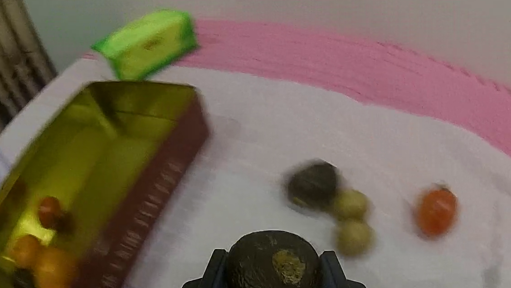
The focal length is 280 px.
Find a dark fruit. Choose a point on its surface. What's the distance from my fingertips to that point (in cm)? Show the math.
Where the fingertips would meet: at (275, 263), depth: about 12.9 cm
Dark fruit: at (313, 186), depth: about 18.2 cm
Forward = object depth - fingertip depth = 18.2 - 12.9 = 5.3 cm
Right of the fingertips: about 2.5 cm
Down from the fingertips: about -3.7 cm
Straight-line distance = sqrt(forward^2 + right^2 + down^2) = sqrt(5.3^2 + 2.5^2 + (-3.7)^2) = 6.9 cm
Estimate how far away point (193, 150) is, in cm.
22.8
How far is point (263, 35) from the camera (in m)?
0.366
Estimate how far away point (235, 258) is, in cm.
10.8
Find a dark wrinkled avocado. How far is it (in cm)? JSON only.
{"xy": [272, 267], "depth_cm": 10.2}
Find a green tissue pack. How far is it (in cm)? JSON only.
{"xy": [147, 44], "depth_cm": 30.4}
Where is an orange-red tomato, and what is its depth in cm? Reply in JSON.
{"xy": [436, 210], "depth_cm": 16.4}
